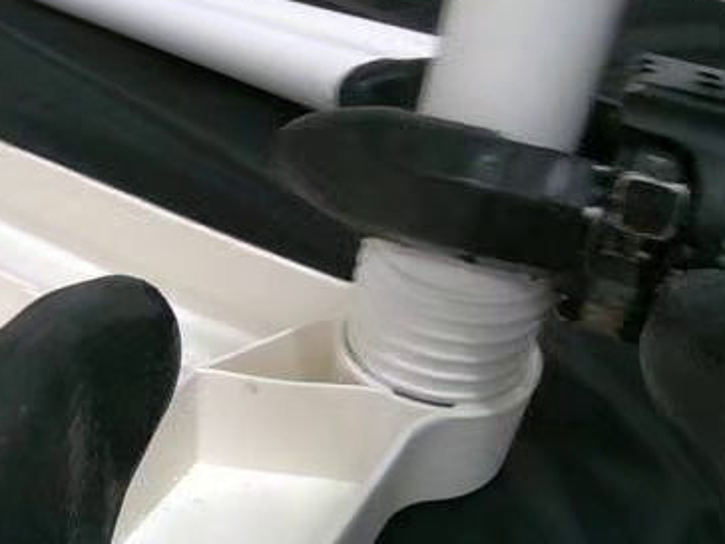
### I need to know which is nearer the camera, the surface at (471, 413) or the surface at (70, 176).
surface at (471, 413)

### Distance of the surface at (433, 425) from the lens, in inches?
8.2

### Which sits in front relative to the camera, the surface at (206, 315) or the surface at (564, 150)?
surface at (564, 150)

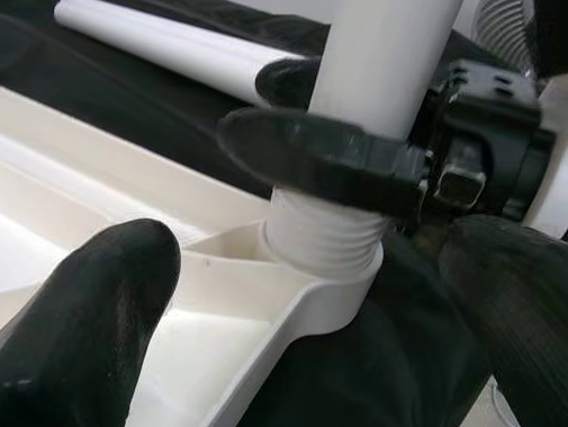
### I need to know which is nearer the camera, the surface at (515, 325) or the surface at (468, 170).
surface at (515, 325)

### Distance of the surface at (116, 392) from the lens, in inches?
2.6

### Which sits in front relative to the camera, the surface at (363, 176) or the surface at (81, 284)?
surface at (81, 284)

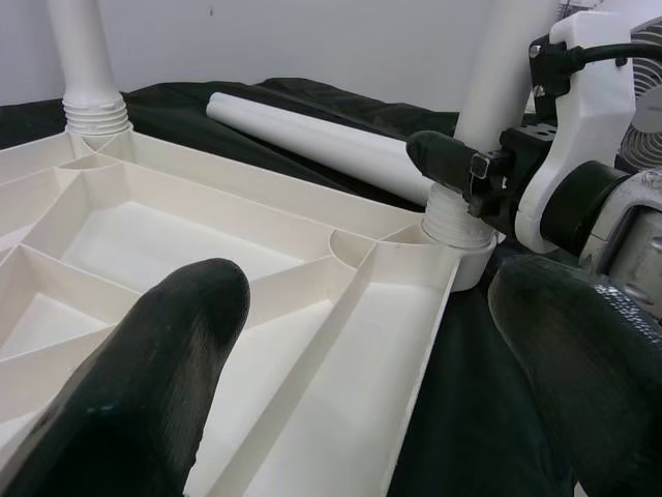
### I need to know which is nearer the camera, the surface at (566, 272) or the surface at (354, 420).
surface at (566, 272)

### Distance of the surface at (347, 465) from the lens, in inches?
7.8

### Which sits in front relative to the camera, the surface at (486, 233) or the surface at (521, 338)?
surface at (521, 338)

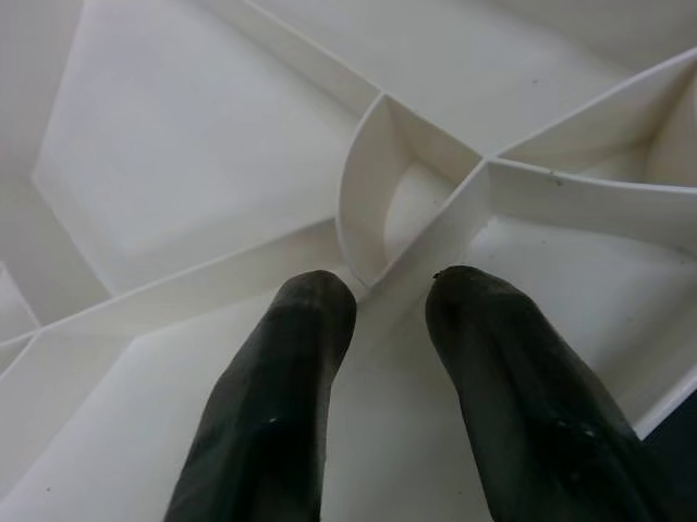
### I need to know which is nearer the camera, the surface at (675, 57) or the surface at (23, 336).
surface at (675, 57)

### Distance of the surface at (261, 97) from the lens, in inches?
7.0

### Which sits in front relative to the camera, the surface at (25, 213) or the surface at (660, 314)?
surface at (660, 314)

